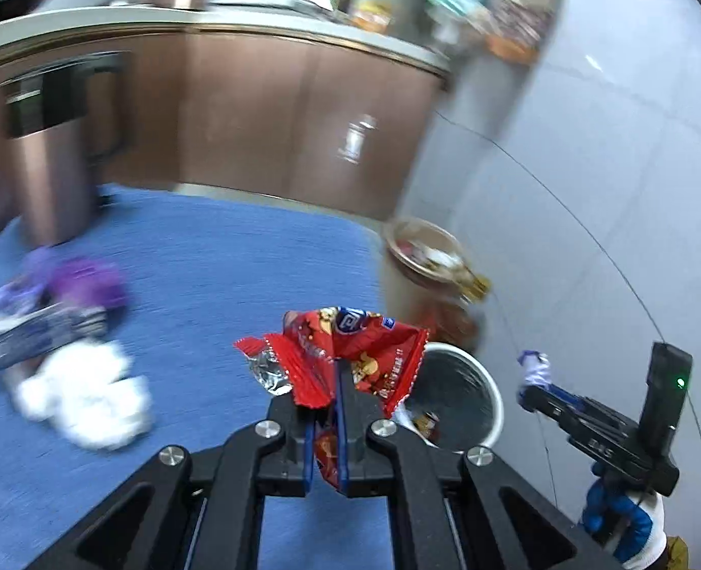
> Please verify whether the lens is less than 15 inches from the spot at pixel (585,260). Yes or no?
No.
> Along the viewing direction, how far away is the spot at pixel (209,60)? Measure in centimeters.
80.8
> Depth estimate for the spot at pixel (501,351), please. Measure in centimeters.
68.5
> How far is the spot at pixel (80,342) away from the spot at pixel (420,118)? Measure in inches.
45.1
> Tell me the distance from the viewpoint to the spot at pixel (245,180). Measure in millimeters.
1158
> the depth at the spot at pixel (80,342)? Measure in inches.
8.0
